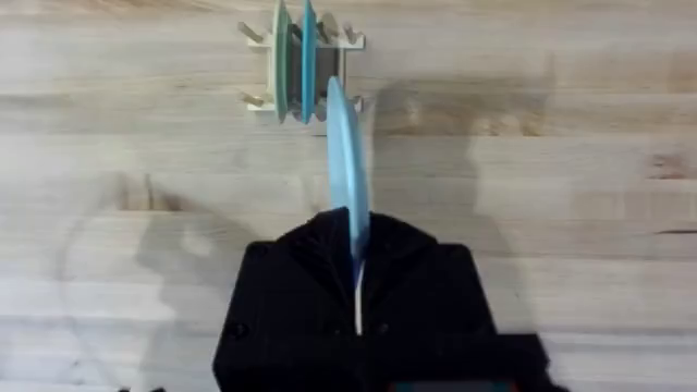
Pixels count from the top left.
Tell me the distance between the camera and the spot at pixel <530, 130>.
43.3 centimetres
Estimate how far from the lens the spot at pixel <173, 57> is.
45.6 centimetres
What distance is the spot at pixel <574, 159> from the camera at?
43.3 centimetres
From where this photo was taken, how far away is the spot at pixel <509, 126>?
43.5 centimetres
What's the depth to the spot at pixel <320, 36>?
42.7 centimetres
